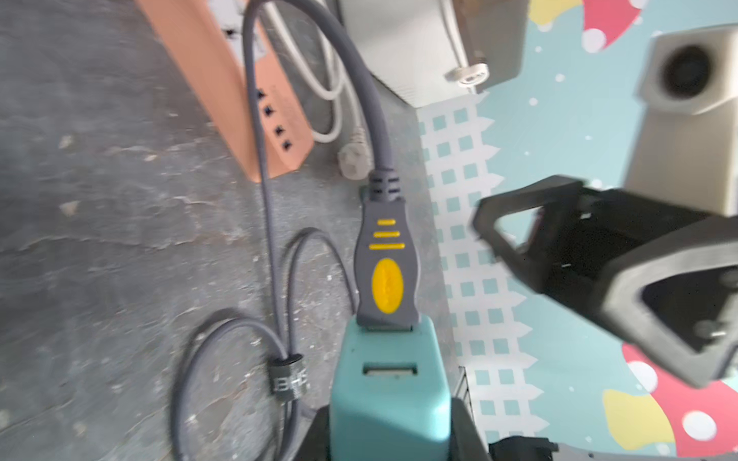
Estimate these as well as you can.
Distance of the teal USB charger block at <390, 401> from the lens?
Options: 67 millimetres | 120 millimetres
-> 67 millimetres
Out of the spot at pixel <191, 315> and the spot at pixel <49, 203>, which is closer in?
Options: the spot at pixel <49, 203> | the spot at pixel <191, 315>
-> the spot at pixel <49, 203>
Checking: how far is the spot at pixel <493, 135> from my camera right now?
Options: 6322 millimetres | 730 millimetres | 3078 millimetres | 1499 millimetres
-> 730 millimetres
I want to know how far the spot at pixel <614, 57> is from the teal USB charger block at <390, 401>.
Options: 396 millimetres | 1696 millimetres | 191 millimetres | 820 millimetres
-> 820 millimetres
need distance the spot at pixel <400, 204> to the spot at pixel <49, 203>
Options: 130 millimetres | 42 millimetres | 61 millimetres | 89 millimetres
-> 130 millimetres
